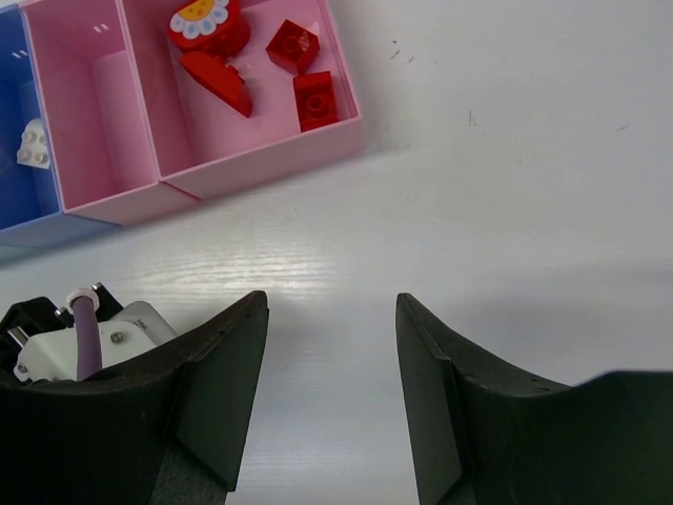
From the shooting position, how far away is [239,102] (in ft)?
1.082

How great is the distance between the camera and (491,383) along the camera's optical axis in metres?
0.071

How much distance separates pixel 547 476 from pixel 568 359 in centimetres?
32.2

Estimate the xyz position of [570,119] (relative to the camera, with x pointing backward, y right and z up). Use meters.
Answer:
(-0.336, 0.185, 0.107)

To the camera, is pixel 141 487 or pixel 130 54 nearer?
pixel 141 487

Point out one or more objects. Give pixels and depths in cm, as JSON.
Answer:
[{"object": "narrow pink tray", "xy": [95, 115], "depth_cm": 35.8}, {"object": "wider pink tray", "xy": [262, 169], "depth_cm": 32.3}, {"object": "beige brick", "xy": [32, 147], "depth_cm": 35.0}]

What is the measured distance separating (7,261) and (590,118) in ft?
1.701

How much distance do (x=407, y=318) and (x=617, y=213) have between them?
293 millimetres

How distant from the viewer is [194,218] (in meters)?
0.356

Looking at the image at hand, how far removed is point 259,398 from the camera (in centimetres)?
33.8

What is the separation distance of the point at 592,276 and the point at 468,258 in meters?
0.098

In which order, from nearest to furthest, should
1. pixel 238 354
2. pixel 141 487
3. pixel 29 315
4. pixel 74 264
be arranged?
pixel 141 487
pixel 238 354
pixel 29 315
pixel 74 264

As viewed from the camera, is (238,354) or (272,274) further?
(272,274)

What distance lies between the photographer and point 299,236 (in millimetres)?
347

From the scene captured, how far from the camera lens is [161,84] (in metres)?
0.331

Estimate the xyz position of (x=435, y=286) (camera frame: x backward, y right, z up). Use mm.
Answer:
(-334, 73, -30)

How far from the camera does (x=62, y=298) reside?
35.9 centimetres

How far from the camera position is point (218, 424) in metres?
0.097
